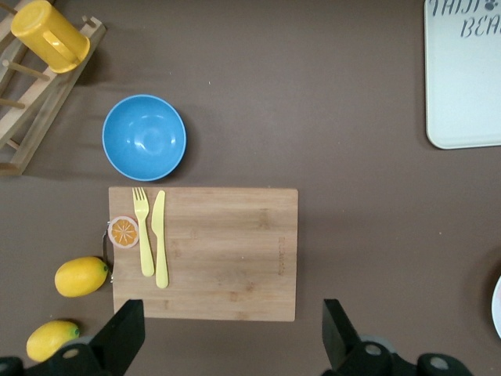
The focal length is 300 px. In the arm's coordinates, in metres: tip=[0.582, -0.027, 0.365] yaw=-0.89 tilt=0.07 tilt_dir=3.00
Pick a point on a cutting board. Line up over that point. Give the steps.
Cutting board: at (232, 236)
Going straight down, the gripper lands at: (258, 199)
Gap right in the image ≈ -0.046 m
Gap up in the image ≈ -0.066 m
Image right, in the arm's axes = (cos(yaw), sin(yaw)) = (cos(-0.89), sin(-0.89)) = (0.629, -0.777)
Image up, in the arm's axes = (-sin(yaw), cos(yaw)) = (0.777, 0.629)
Move = gap right × image right + gap up × image up = -0.046 × (0.629, -0.777) + (-0.066) × (0.777, 0.629) = (-0.080, -0.006) m
Goal = tip + move = (0.582, -0.027) + (-0.080, -0.006) = (0.502, -0.033) m
Length of the move = √((-0.080)² + (-0.006)²) = 0.080 m
Lined up already (within 0.02 m)? 0.080 ≥ 0.02, so no
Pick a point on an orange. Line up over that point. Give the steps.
Orange: at (122, 229)
Going straight down, the gripper lands at: (258, 199)
Gap right in the image ≈ -0.238 m
Gap up in the image ≈ -0.049 m
Image right, in the arm's axes = (cos(yaw), sin(yaw)) = (cos(-0.89), sin(-0.89)) = (0.629, -0.777)
Image up, in the arm's axes = (-sin(yaw), cos(yaw)) = (0.777, 0.629)
Move = gap right × image right + gap up × image up = -0.238 × (0.629, -0.777) + (-0.049) × (0.777, 0.629) = (-0.188, 0.154) m
Goal = tip + move = (0.582, -0.027) + (-0.188, 0.154) = (0.394, 0.127) m
Length of the move = √((-0.188)² + 0.154²) = 0.243 m
Lined up already (within 0.02 m)? 0.243 ≥ 0.02, so no
